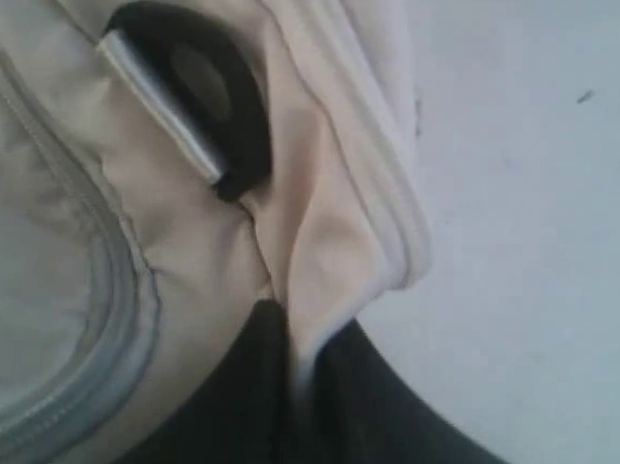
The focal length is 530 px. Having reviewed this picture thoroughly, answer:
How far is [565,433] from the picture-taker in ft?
0.828

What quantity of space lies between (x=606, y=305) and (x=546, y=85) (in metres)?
0.102

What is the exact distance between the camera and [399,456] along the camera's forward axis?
6.6 cm

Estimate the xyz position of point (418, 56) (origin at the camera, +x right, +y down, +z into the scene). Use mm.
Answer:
(51, -82, 247)

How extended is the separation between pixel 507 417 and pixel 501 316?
4.7cm

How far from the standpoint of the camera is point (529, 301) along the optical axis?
0.249 metres

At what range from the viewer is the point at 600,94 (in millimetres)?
236

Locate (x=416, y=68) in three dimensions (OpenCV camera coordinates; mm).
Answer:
(50, -77, 248)

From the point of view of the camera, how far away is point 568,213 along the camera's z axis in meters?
0.242

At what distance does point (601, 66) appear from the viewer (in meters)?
0.235

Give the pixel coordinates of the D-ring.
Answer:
(236,87)

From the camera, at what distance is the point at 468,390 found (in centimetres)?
25.8

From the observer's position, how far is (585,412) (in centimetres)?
25.0

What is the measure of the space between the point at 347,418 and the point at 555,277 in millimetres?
200
